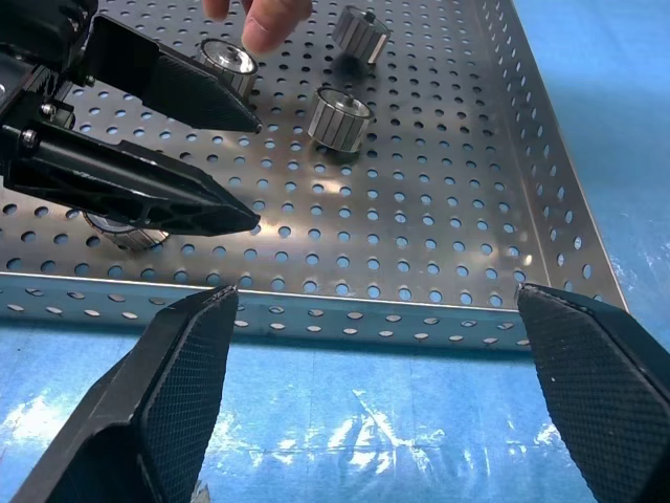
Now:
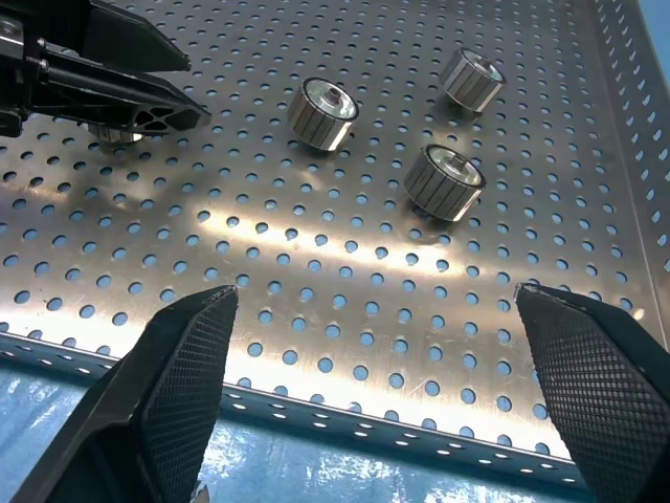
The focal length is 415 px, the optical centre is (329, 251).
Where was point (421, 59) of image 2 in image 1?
[317, 23]
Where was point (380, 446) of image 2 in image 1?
[301, 341]
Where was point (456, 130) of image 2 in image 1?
[353, 80]
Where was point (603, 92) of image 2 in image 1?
[480, 41]
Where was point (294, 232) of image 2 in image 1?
hidden
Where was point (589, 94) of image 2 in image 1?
[469, 43]
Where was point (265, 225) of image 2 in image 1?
hidden
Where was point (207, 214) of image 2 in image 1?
hidden
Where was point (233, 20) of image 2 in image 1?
out of view
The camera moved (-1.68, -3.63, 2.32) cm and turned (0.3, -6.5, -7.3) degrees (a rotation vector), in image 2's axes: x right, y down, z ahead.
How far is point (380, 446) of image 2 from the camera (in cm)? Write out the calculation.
Same point in image 1: (301, 341)
Lens distortion: small
Without the rotation = (301, 341) rotated by (-0.3, 6.5, 7.3) degrees = (337, 342)
Disparity in y = 342 - 446 = -104 px
Pixels from centre = 342 - 251 = 91 px
Depth = (focal length · move down - pixels from centre · move ahead) / disparity = (415 · (-3.63) - 91 · 2.32) / (-104) = (-1506.45 - 211.12) / (-104) = -1717.57 / (-104) = 16.5 cm
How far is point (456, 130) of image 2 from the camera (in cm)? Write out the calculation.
Same point in image 1: (353, 80)
Lens distortion: small
Without the rotation = (353, 80) rotated by (-0.3, 6.5, 7.3) degrees = (422, 87)
Disparity in y = 87 - 130 = -43 px
Pixels from centre = 87 - 251 = -164 px
Depth = (focal length · move down - pixels from centre · move ahead) / disparity = (415 · (-3.63) - (-164) · 2.32) / (-43) = (-1506.45 - (-380.48)) / (-43) = -1125.97 / (-43) = 26.2 cm
